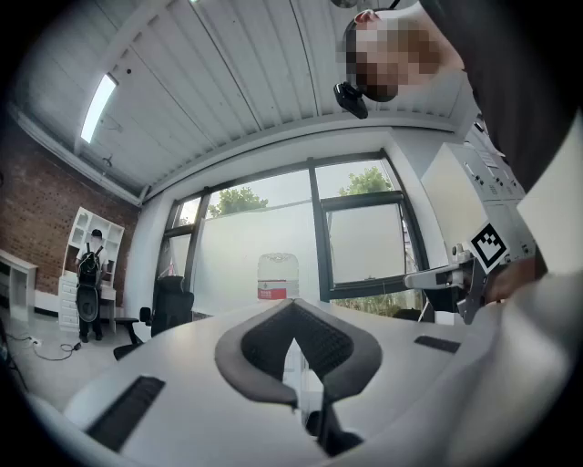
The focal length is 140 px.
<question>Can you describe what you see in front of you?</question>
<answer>I see a room with large windows, a brick wall, a corrugated ceiling, a person leaning in at the upper right with a blurred face, and another person standing by white shelves on the left.</answer>
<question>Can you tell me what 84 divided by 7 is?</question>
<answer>12</answer>
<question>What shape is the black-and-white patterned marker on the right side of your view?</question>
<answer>The marker is square.</answer>
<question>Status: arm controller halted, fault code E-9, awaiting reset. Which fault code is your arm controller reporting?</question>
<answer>E-9</answer>
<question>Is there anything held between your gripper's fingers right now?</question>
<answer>I can't see anything clearly held between my dark gripper fingers.</answer>
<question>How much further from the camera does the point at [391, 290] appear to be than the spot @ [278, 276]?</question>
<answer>~0.9 feet</answer>
